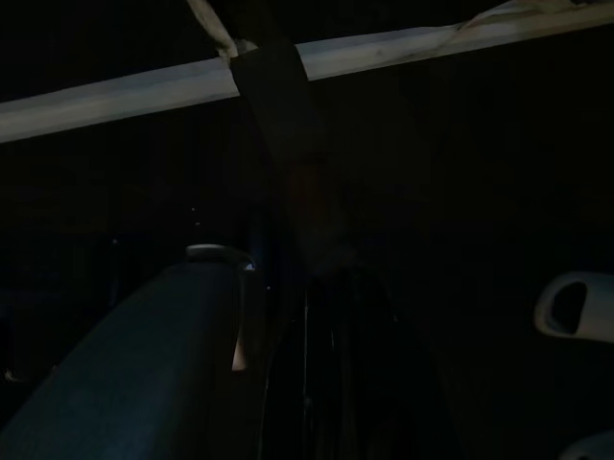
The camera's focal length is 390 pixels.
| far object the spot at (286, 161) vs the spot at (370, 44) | spot at (370, 44) |
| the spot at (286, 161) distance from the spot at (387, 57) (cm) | 55 |
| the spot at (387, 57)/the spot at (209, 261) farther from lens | spot at (387, 57) |
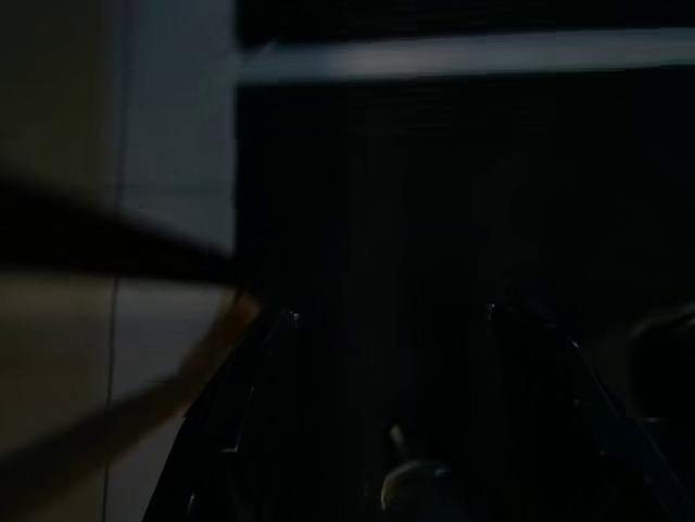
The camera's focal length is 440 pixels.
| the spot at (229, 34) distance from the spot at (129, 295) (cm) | 43 |
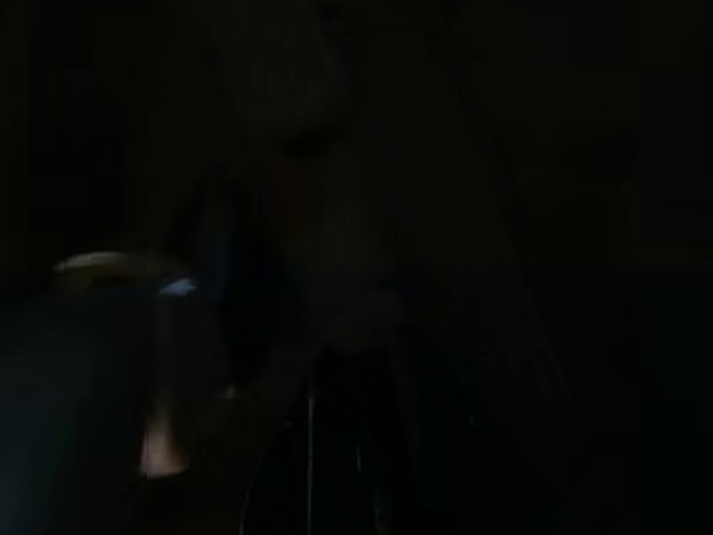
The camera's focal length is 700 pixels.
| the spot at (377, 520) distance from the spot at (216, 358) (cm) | 23 |
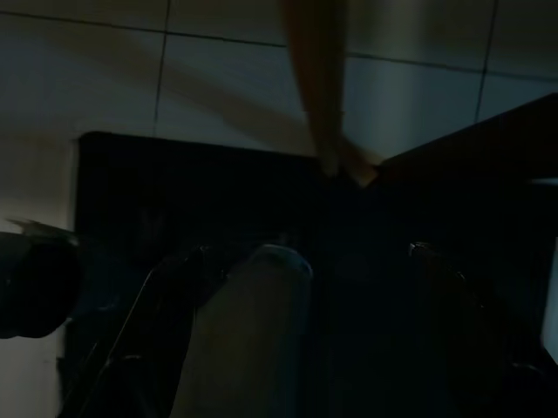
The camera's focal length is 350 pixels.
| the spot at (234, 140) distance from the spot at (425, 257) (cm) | 55 |
